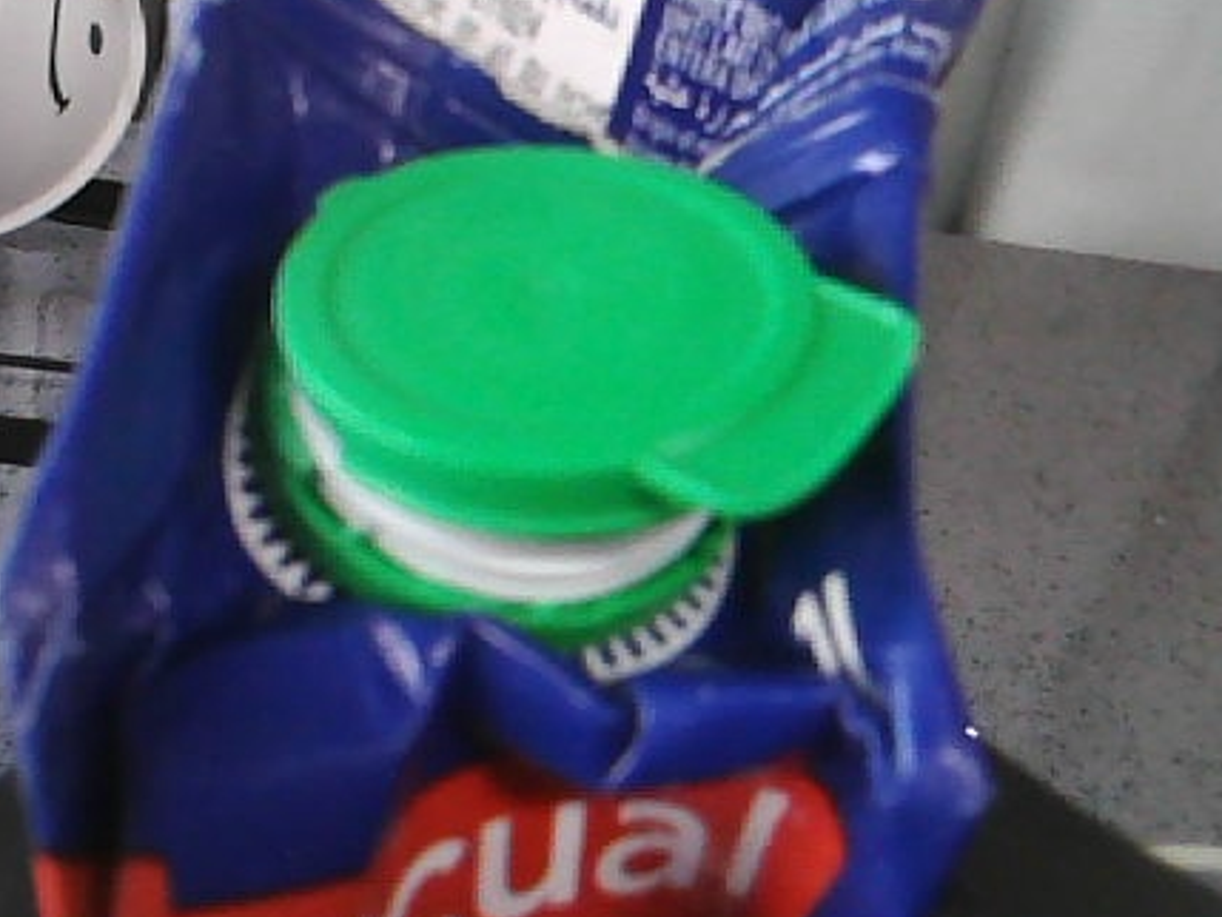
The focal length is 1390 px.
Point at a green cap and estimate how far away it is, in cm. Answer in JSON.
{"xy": [548, 340], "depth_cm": 6.9}
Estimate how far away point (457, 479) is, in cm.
6.4
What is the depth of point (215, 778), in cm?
6.1
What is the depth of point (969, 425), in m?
0.43
